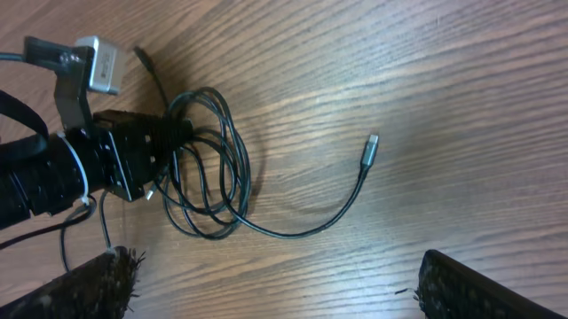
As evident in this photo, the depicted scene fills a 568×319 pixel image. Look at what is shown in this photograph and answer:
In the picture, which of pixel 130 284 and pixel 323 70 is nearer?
pixel 130 284

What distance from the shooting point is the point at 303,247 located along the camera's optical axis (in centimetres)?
31.5

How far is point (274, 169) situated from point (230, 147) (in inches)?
2.18

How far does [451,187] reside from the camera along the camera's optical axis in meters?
0.252

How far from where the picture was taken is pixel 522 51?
21.5 cm

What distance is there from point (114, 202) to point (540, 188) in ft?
1.561

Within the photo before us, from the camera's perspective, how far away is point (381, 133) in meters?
0.262

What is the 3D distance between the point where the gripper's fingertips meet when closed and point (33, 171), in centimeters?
20.2

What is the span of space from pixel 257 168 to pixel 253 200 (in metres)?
0.038

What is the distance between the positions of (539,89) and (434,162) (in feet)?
0.297

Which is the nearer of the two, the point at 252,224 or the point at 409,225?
the point at 409,225

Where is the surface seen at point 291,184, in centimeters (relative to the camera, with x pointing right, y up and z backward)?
(1.1, -2.8, -30.3)

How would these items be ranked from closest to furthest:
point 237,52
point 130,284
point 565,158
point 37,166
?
1. point 130,284
2. point 37,166
3. point 565,158
4. point 237,52

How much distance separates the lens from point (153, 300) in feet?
1.368

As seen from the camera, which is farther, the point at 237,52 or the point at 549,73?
the point at 237,52

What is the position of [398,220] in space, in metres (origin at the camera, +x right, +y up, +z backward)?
(0.112, -0.059, -0.273)

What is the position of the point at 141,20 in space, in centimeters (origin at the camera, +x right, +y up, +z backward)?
(-15.8, 15.6, -32.3)

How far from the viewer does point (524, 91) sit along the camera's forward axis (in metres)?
0.220

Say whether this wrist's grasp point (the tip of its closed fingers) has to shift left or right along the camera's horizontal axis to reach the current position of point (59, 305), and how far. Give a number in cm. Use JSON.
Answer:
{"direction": "left", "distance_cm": 4.8}

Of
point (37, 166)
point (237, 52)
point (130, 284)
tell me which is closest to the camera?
point (130, 284)

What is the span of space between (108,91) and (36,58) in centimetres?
5.3

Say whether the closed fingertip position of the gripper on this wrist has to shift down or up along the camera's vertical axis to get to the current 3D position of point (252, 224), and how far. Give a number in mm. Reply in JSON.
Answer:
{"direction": "down", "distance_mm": 37}

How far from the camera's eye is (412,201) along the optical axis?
0.871 ft

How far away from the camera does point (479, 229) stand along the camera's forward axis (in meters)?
0.251

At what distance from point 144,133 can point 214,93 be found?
0.306ft

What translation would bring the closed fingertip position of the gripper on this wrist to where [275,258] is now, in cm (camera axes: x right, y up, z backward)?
(-0.6, -8.0, -23.5)

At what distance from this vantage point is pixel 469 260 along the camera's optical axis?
10.22 inches
